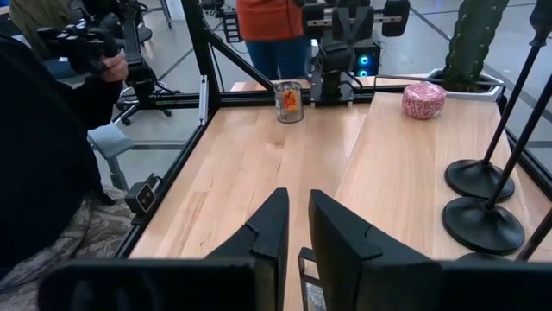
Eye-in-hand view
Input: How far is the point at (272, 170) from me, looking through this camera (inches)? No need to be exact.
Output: 24 inches.
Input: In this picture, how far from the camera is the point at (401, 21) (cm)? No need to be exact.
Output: 51 centimetres.
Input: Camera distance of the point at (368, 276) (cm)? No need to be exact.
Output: 6 centimetres.
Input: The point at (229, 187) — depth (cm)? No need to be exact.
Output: 59 centimetres.
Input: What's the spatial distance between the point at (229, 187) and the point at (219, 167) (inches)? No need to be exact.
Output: 3 inches.
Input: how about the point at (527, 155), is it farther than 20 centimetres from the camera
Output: Yep.
